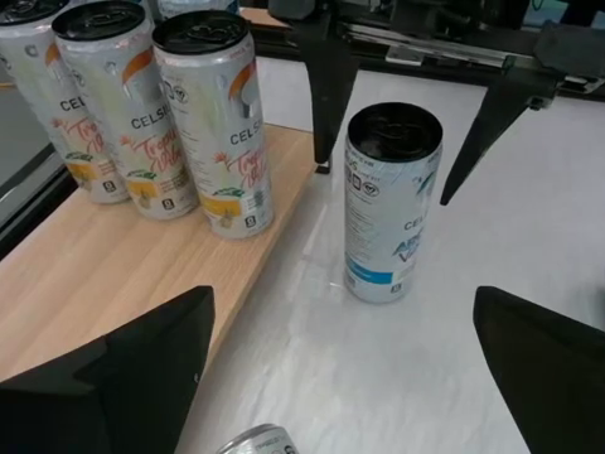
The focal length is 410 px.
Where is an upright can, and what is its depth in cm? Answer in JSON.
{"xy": [390, 201], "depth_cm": 24.0}
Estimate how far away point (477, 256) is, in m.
0.367
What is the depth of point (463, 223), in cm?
39.2
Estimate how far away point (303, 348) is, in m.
0.315
